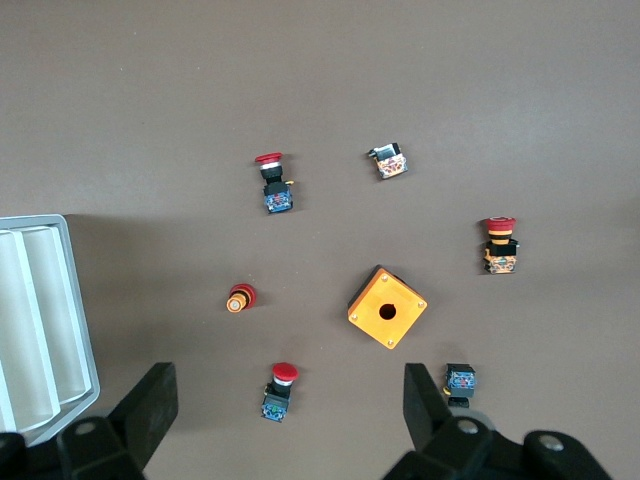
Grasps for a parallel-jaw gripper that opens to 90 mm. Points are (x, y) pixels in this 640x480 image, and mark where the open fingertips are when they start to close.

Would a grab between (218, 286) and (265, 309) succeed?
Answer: Yes

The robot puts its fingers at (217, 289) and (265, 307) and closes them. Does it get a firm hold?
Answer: Yes

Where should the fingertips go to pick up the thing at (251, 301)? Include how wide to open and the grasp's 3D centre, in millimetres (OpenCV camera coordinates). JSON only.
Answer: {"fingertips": [[228, 284], [256, 309]], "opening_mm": 53, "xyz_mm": [-113, 74, 549]}

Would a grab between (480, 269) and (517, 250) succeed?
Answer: Yes

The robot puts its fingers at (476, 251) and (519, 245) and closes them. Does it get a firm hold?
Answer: Yes

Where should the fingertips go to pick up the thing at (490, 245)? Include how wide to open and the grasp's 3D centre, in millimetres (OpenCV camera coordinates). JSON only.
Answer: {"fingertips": [[468, 249], [527, 239]], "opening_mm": 83, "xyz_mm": [242, 0, 533]}

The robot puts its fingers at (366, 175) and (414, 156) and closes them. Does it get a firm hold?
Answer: Yes

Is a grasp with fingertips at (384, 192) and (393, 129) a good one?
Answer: Yes

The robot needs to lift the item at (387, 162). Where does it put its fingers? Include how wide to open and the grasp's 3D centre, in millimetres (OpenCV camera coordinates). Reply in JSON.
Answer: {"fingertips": [[369, 170], [406, 151]], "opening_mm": 56, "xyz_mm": [88, -113, 524]}

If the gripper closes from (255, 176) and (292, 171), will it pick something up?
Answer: Yes

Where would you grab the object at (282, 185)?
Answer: [[257, 187], [299, 178]]

